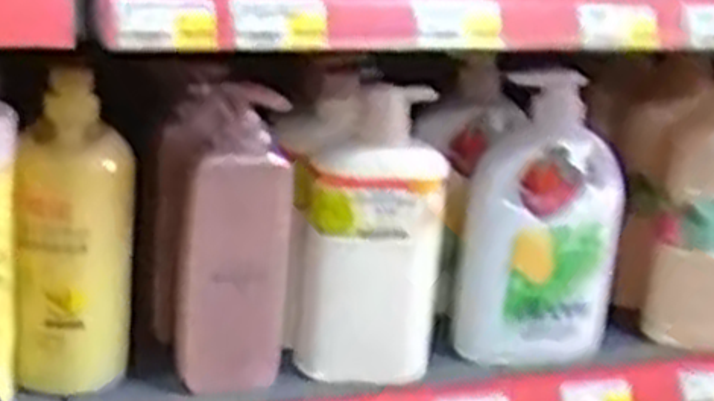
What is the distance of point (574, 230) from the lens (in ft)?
3.15

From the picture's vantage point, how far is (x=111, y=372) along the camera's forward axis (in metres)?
0.81

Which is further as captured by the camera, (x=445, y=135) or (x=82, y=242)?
(x=445, y=135)

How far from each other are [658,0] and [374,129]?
0.781 ft

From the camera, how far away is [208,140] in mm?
843

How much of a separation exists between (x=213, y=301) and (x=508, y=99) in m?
0.34

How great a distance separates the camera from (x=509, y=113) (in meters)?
1.03

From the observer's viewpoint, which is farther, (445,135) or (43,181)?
(445,135)

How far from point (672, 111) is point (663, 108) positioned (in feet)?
0.07

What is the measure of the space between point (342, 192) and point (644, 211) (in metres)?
0.31

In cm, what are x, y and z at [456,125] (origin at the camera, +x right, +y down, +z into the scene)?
(9.1, -6.9, 107.9)

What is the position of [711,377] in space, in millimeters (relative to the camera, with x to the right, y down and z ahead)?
(304, 152, 1023)

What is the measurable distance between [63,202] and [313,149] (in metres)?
0.20

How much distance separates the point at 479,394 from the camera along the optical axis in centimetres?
91.0

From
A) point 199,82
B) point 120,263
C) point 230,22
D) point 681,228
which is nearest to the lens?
point 230,22

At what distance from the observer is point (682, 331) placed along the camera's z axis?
112.7cm

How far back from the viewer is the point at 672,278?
1086 millimetres

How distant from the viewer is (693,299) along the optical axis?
3.565ft

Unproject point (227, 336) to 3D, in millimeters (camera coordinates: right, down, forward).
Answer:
(-93, 97, 836)

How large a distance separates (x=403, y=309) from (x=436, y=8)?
9.86 inches

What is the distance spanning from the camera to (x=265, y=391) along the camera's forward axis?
855 mm

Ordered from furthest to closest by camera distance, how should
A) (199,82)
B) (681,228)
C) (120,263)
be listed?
(681,228), (199,82), (120,263)

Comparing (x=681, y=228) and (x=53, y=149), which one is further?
(x=681, y=228)
